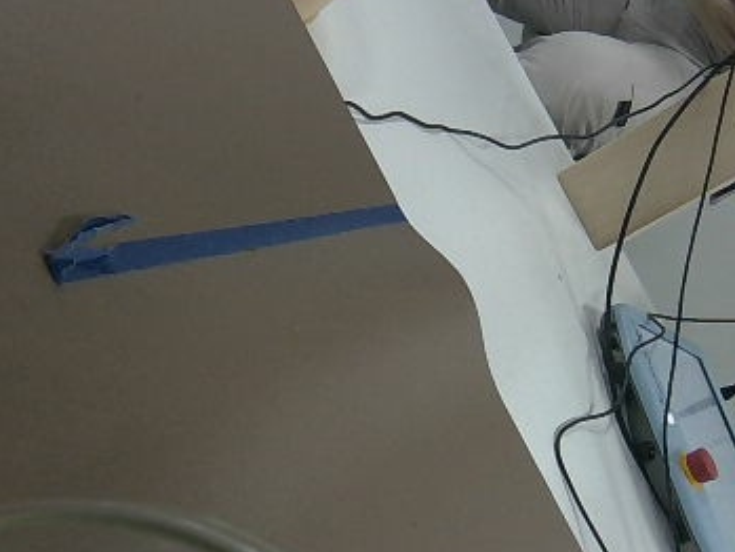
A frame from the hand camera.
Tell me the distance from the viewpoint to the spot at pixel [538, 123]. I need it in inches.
About 43.8 inches.
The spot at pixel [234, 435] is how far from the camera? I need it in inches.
About 11.9 inches.
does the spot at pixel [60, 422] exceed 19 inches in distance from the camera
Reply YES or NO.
NO.
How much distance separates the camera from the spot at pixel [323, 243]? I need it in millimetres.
About 397 millimetres.
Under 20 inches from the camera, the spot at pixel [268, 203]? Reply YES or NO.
YES.
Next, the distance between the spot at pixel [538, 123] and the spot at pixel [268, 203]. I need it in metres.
About 0.780 metres.
